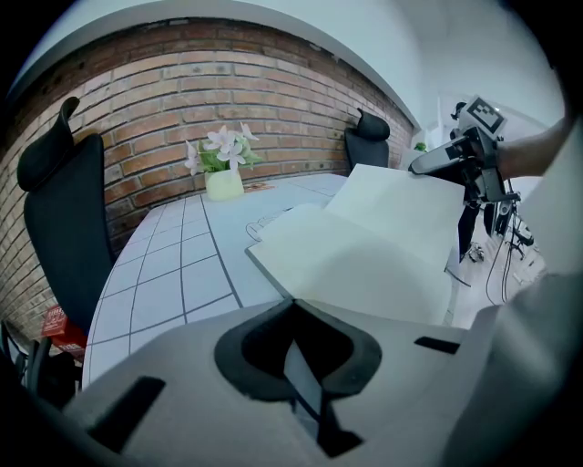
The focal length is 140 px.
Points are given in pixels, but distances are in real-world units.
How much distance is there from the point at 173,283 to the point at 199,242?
0.079m

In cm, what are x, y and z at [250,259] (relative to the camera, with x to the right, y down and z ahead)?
(-4.8, 3.2, 15.9)

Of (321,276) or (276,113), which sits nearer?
(321,276)

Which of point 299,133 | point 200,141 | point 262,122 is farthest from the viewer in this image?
point 299,133

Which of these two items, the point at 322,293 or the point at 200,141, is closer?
the point at 322,293

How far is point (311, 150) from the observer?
0.646 meters

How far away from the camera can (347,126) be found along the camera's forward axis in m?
0.701

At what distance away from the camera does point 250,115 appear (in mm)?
419

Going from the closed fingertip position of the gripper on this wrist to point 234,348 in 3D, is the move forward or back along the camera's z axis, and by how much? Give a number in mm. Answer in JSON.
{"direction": "back", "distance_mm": 61}

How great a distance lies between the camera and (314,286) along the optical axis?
0.129 meters

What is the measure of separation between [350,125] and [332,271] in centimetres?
98.9

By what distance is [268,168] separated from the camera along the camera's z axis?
56.6cm

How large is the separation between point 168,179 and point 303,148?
59.9 cm

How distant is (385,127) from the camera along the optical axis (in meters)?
0.677

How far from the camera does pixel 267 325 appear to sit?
0.245 feet

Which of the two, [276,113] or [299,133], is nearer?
[276,113]

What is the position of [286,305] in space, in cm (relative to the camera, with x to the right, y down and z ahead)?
(-0.3, 5.5, 9.6)

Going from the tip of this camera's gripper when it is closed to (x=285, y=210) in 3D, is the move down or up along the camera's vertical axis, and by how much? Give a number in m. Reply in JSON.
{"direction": "up", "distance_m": 0.099}

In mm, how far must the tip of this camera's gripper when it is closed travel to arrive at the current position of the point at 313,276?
32

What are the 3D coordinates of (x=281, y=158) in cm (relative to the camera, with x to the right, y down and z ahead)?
(-3.9, -33.9, 58.0)

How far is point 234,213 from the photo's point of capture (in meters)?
0.269

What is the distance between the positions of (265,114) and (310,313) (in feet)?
2.140

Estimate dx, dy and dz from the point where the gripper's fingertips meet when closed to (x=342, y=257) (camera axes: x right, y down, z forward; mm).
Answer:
(50, -25, 36)

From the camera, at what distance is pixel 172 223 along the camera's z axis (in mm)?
239

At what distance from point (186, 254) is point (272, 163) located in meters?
0.530

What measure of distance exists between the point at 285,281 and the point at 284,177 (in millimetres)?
591

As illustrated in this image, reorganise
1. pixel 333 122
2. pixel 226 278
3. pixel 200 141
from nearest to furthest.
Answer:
pixel 226 278 → pixel 200 141 → pixel 333 122
